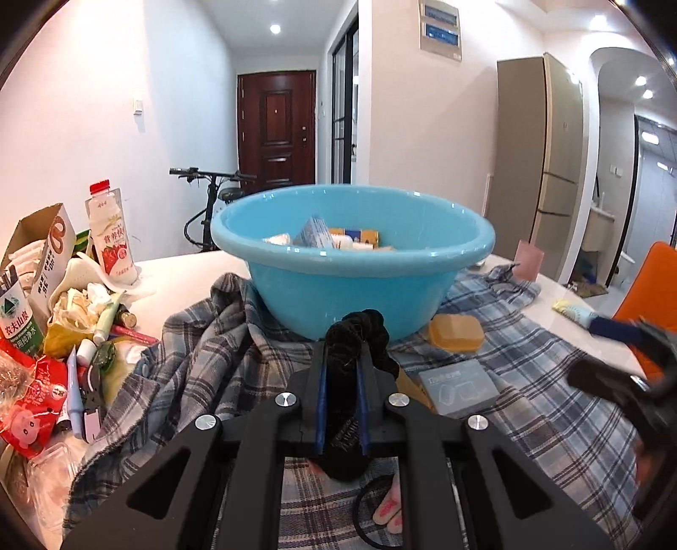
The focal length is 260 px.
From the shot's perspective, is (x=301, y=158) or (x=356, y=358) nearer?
(x=356, y=358)

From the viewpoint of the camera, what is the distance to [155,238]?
45.79 inches

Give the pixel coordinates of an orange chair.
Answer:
(652, 279)

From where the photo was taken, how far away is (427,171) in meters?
1.47

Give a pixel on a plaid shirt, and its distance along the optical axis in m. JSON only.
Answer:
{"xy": [529, 381], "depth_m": 0.198}

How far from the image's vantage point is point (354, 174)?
2434 mm

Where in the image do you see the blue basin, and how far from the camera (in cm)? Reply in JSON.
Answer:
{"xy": [351, 292], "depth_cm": 18.4}

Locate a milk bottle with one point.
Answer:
(112, 237)

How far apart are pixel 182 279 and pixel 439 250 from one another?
383 mm

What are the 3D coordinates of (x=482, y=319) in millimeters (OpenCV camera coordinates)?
(182, 46, 286)

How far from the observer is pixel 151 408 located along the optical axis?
136 mm

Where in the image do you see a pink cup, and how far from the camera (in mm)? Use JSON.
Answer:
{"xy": [529, 260], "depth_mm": 364}

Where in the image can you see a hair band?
(387, 508)

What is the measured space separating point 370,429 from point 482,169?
193.8cm

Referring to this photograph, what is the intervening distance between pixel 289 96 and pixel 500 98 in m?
3.04

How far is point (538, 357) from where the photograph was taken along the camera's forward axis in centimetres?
22.6

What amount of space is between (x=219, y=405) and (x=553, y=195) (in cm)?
182.2

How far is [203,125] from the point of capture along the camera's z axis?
1785mm

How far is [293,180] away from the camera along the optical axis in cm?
377.3

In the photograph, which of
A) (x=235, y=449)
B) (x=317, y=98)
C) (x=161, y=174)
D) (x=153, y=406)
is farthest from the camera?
(x=317, y=98)

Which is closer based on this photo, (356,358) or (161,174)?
(356,358)

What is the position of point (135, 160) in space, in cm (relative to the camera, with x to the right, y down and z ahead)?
(-98.4, -59.6, 87.4)

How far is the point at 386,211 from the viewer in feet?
1.29
